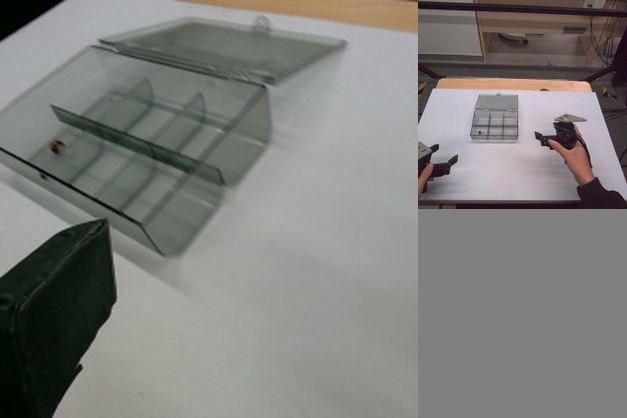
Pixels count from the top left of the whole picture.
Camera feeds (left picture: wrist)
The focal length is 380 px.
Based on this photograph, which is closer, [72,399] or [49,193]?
[72,399]

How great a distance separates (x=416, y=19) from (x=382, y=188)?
9.31 inches

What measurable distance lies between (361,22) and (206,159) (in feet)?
0.906

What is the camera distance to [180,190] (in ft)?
0.669

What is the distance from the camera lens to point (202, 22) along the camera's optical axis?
0.402 m

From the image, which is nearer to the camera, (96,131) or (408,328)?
(408,328)

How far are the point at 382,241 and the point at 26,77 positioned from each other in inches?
15.63

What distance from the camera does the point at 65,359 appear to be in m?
0.073

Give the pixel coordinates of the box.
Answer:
[131, 143]

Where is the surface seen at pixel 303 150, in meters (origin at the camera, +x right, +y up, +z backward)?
(0.066, 0.040, -0.257)

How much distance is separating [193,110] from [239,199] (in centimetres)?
8.3

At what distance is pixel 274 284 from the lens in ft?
0.664

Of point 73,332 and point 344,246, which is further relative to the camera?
point 344,246

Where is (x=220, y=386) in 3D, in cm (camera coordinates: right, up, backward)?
(0.6, -8.4, -17.9)

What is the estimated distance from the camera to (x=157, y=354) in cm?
19.7

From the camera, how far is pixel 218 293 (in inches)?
8.20

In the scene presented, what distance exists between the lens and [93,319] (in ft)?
0.273

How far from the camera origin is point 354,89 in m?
0.282
